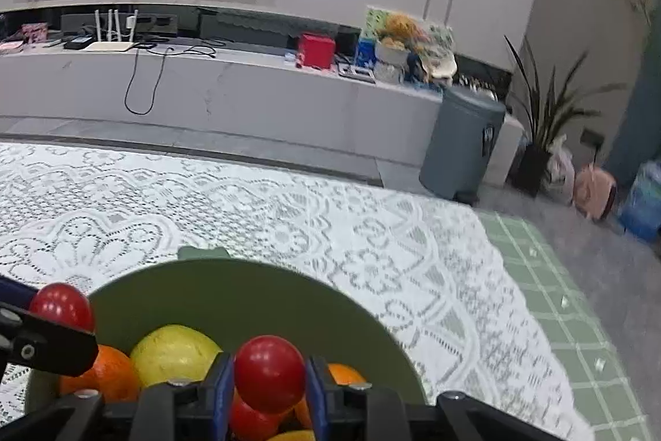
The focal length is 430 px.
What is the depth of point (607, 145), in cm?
176.4
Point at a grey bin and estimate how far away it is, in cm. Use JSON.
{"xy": [471, 118], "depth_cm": 134.4}
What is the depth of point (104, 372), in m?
0.20
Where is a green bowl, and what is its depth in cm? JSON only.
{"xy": [235, 300], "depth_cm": 27.4}
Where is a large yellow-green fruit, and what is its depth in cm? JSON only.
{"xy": [170, 352], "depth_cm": 23.3}
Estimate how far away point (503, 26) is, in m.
1.52
